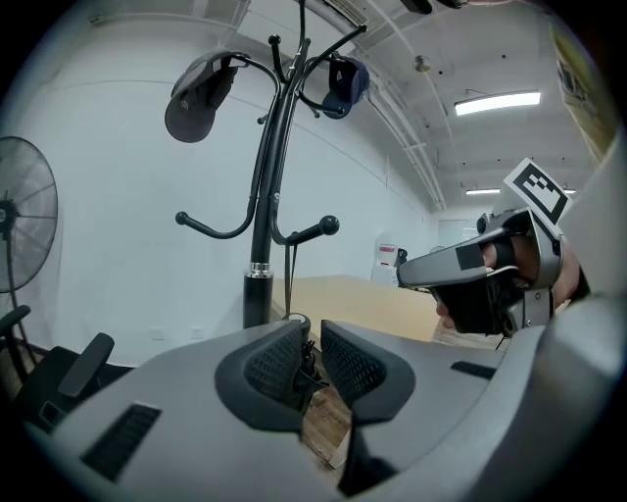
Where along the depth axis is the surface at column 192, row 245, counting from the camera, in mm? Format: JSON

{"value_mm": 775}

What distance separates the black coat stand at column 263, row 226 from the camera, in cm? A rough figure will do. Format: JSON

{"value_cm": 22}

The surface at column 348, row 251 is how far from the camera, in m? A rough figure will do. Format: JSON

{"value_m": 1.76}

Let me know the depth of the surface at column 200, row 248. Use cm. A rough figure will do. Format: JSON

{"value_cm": 81}

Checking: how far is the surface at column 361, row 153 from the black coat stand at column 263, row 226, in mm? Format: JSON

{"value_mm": 2252}

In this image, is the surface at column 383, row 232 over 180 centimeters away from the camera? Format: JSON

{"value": true}

